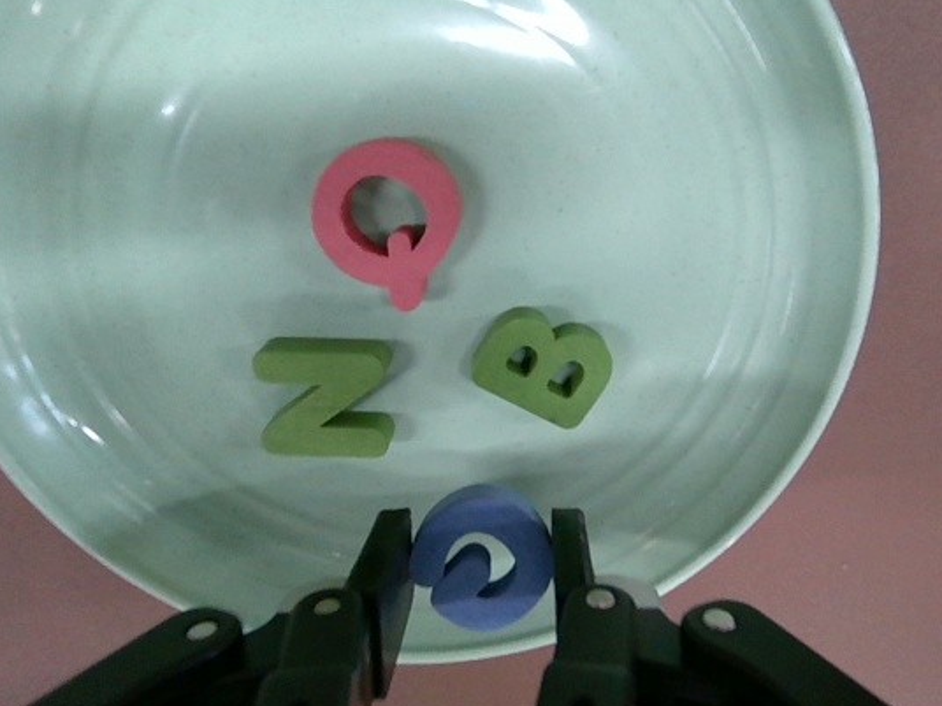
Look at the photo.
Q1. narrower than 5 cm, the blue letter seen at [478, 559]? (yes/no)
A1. Yes.

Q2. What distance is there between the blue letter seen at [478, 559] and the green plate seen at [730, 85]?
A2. 11.6 cm.

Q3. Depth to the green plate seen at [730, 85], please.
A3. 14.2 cm.

